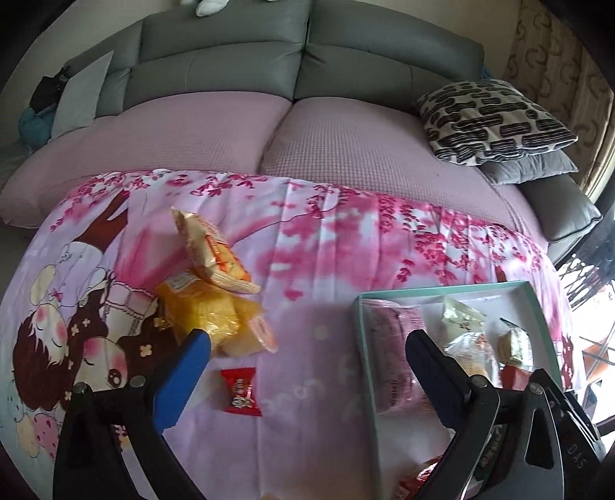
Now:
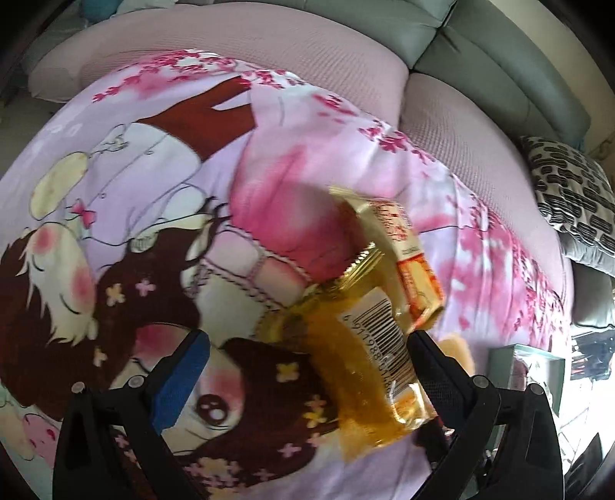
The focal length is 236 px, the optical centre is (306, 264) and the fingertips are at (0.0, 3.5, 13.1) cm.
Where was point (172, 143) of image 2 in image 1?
[90, 248]
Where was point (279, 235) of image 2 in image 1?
[139, 278]
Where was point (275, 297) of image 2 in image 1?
[137, 311]
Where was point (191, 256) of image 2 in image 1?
[102, 301]
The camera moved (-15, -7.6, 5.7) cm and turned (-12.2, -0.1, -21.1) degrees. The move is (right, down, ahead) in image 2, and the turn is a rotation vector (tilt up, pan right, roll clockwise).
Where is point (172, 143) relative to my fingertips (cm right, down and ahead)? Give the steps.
Same point in image 1: (90, 248)
Lens distortion: too large to triangulate
Depth by eye ≈ 13.2 cm
Right of the camera ≈ -9.6 cm
Down from the camera ≈ -8.6 cm
From the fingertips = (right, down, depth) − fingertips = (-9.6, -8.6, 13.2) − (0.0, 3.5, 13.1) = (-9.6, -12.1, 0.1) cm
If I closed now, would that point be between the fingertips? no
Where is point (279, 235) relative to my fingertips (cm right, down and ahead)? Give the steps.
Same point in image 1: (139, 278)
Lens distortion: too large to triangulate
Depth by eye ≈ 14.2 cm
Right of the camera = (x − centre x) × depth ÷ focal length = (279 − 306) × 14.2 ÷ 236 = -1.6 cm
Down from the camera = (y − centre y) × depth ÷ focal length = (235 − 264) × 14.2 ÷ 236 = -1.7 cm
From the fingertips = (right, down, depth) − fingertips = (-1.6, -1.7, 14.2) − (0.0, 3.5, 13.1) = (-1.6, -5.2, 1.1) cm
If I closed now, would that point be between the fingertips? no
